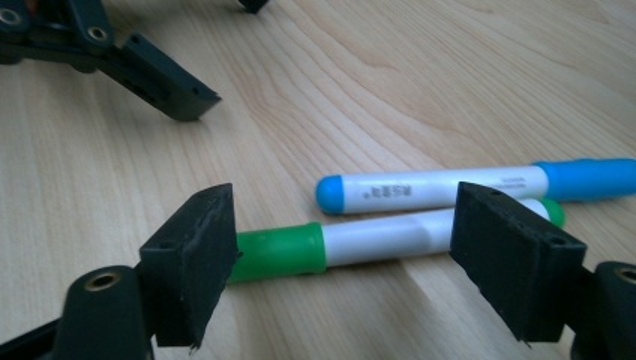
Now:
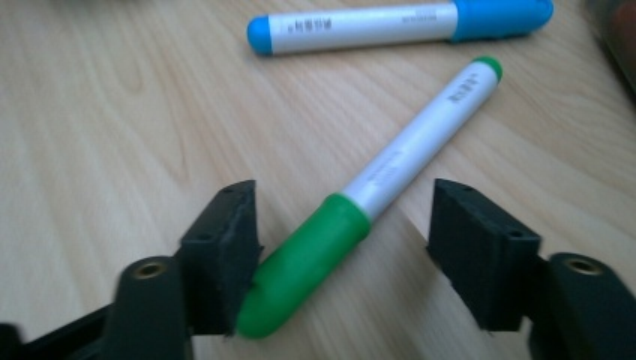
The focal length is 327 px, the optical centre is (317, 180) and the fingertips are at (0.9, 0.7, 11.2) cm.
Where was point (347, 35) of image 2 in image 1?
[424, 199]
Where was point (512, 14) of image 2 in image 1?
[608, 182]
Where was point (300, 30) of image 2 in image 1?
[377, 197]
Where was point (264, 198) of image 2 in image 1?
out of view
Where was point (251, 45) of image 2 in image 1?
[319, 204]
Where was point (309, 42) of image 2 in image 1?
[385, 207]
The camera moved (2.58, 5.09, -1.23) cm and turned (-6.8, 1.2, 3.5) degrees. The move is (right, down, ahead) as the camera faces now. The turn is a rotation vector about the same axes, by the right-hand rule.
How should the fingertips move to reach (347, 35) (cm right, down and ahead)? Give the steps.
In image 1: (424, 199)
Lens distortion: small
Without the rotation = (424, 199) rotated by (6.8, -1.2, -3.5) degrees = (416, 154)
Parallax in y = 154 − 35 = 119 px
Pixels from centre = 154 − 180 = -26 px
Depth = (focal length × move down − pixels from centre × move ahead) ÷ parallax = (327 × 5.09 − (-26) × (-1.23)) ÷ 119 = (1664.43 − 31.98) ÷ 119 = 1632.45 ÷ 119 = 13.7 cm
Right of the camera = (x − centre x) × depth ÷ focal length = (347 − 317) × 13.7 ÷ 327 = 1.3 cm
Down from the camera = (y − centre y) × depth ÷ focal length = (35 − 180) × 13.7 ÷ 327 = -6.1 cm
Offset = (right, down, depth) − fingertips = (1.3, -6.1, 13.7) − (0.9, 0.7, 11.2) = (0.4, -6.8, 2.5) cm
Is that point where the fingertips would close? no
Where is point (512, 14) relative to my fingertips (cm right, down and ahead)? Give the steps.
In image 1: (608, 182)
Lens distortion: small
Without the rotation = (608, 182) rotated by (6.8, -1.2, -3.5) degrees = (597, 126)
Parallax in y = 126 − 14 = 112 px
Pixels from centre = 126 − 180 = -54 px
Depth = (focal length × move down − pixels from centre × move ahead) ÷ parallax = (327 × 5.09 − (-54) × (-1.23)) ÷ 112 = (1664.43 − 66.42) ÷ 112 = 1598.01 ÷ 112 = 14.3 cm
Right of the camera ≈ 8.7 cm
Down from the camera ≈ -7.4 cm
Offset = (right, down, depth) − fingertips = (8.7, -7.4, 14.3) − (0.9, 0.7, 11.2) = (7.8, -8.1, 3.1) cm
Is that point where the fingertips would close? no
